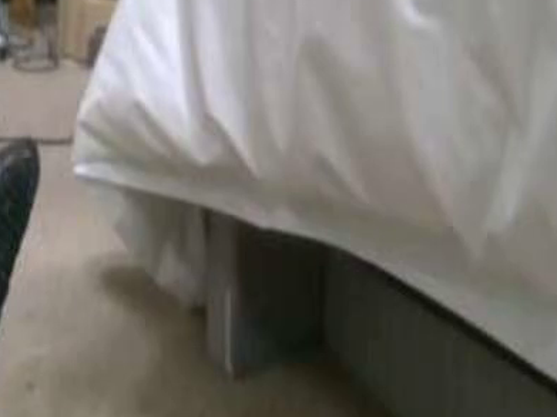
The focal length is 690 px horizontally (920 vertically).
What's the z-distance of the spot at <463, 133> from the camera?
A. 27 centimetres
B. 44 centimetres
B
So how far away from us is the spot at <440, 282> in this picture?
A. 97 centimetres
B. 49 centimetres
B
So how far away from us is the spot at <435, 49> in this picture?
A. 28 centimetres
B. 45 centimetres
B
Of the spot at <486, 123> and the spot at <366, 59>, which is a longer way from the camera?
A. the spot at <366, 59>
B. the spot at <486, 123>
A
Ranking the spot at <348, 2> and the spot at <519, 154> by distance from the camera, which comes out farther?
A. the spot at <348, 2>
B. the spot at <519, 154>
A
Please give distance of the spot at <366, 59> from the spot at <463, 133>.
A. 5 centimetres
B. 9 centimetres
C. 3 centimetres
B
